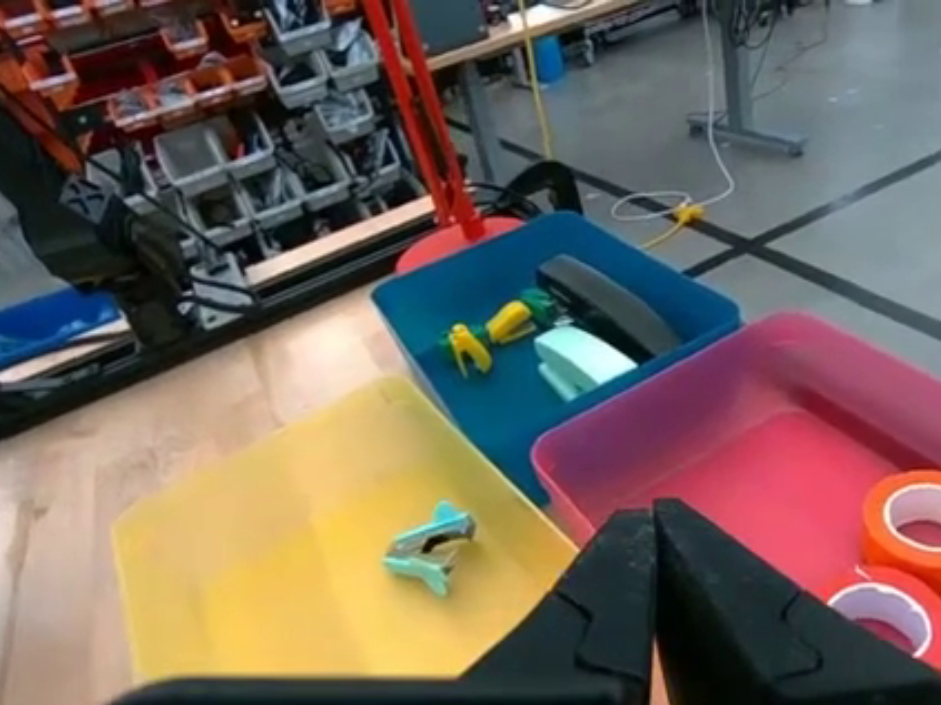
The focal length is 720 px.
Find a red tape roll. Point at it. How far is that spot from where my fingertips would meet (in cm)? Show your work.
Where the fingertips would meet: at (647, 525), depth ≈ 10.9 cm
Red tape roll: at (877, 592), depth ≈ 30.7 cm
Ahead = object depth - fingertip depth = 30.7 - 10.9 = 19.8 cm
Right of the fingertips ≈ 11.8 cm
Down from the fingertips ≈ 6.3 cm
Total distance = √(ahead² + right² + down²) = √(19.8² + 11.8² + 6.3²) = 23.9 cm
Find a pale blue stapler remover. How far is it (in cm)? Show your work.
Pixel: (423, 552)
Edge pixels: (415, 576), (450, 504)
Span in pixels = √((450 - 415)² + (576 - 504)²) = 80 px
Physical span ≈ 4.7 cm
Distance from the camera = focal length × physical span / span in pixels = 720 × 4.7 / 80 = 42.3 cm
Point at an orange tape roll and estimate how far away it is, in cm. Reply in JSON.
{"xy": [922, 497], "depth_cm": 34.7}
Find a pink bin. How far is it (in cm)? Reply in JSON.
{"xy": [759, 432], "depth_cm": 44.3}
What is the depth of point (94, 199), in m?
0.596
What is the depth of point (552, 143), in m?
3.714
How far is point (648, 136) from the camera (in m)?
3.469
